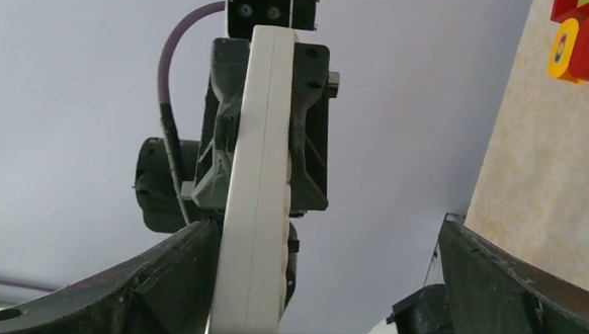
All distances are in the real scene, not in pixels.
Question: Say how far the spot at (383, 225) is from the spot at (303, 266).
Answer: Just about 150mm.

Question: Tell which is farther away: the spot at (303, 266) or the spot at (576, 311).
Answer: The spot at (303, 266) is further.

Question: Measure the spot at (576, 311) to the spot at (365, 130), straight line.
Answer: roughly 614mm

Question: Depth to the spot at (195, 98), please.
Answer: That's 663mm.

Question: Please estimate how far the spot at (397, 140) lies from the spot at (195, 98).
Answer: About 312mm, straight-line.

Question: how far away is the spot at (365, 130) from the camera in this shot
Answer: Close to 675mm.

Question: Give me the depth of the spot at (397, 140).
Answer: About 679mm from the camera.

